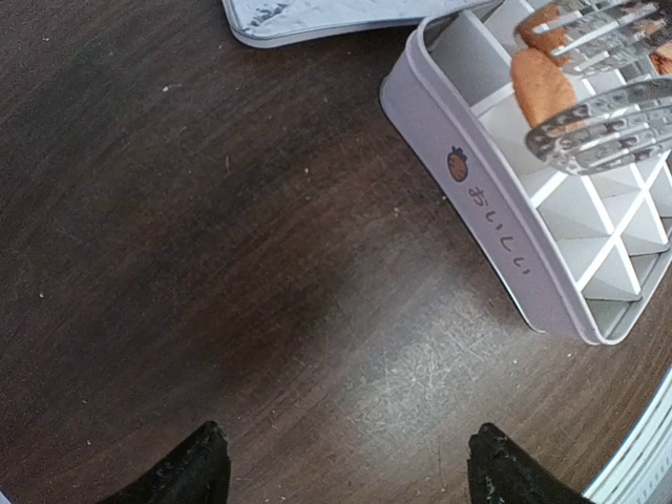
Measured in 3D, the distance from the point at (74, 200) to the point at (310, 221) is 12.8 cm.
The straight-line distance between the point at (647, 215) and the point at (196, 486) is 24.9 cm.
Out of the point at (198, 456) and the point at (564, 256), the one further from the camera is the point at (564, 256).
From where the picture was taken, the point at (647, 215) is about 15.7 cm away.
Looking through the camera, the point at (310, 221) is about 16.9 cm away.
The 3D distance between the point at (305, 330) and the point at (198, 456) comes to 9.7 cm.
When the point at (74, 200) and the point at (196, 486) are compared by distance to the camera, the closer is the point at (196, 486).
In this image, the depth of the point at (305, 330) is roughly 16.8 cm.
